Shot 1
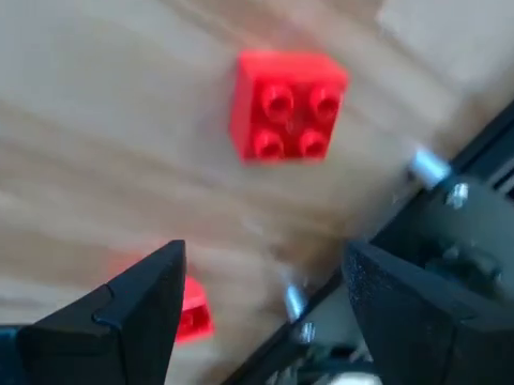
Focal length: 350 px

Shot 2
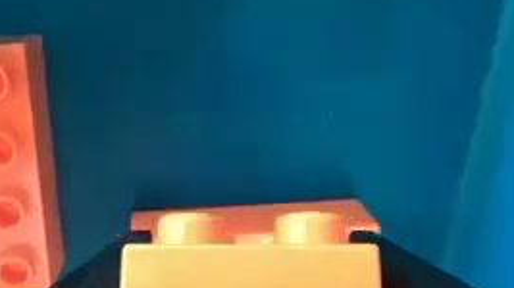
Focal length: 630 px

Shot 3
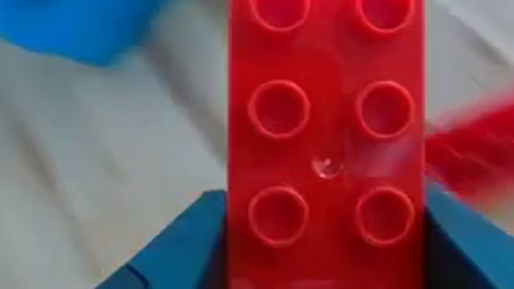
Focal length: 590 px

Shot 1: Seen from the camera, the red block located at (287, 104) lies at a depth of 0.115 m.
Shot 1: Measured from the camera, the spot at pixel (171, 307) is 0.087 m away.
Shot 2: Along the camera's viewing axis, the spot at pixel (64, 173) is 0.165 m out.
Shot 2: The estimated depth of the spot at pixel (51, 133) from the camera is 0.160 m.
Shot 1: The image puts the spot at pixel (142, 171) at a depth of 0.137 m.
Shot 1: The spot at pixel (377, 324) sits 0.086 m from the camera.
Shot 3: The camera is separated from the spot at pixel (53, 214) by 0.351 m.
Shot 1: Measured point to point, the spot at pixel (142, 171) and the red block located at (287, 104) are 0.064 m apart.
